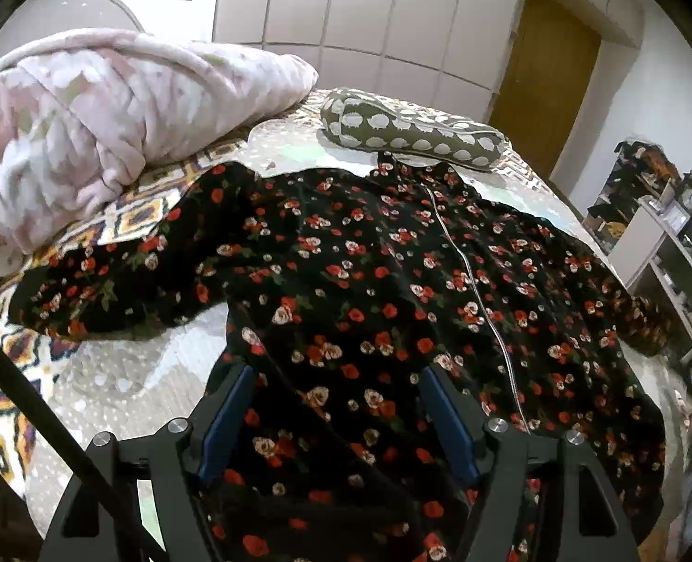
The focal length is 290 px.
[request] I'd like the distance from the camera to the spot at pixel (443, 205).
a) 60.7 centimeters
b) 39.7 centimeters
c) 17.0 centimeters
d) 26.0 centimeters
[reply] b) 39.7 centimeters
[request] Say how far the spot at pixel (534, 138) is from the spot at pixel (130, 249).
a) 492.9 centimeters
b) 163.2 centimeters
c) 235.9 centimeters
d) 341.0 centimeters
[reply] d) 341.0 centimeters
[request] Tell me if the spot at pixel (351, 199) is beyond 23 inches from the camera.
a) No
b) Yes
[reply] a) No
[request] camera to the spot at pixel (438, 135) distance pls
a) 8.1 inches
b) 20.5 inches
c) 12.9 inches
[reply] b) 20.5 inches
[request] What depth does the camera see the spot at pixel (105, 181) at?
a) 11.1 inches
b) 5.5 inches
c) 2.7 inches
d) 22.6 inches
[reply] a) 11.1 inches
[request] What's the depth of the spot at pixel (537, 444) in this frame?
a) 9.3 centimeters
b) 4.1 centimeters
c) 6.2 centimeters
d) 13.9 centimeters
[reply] c) 6.2 centimeters
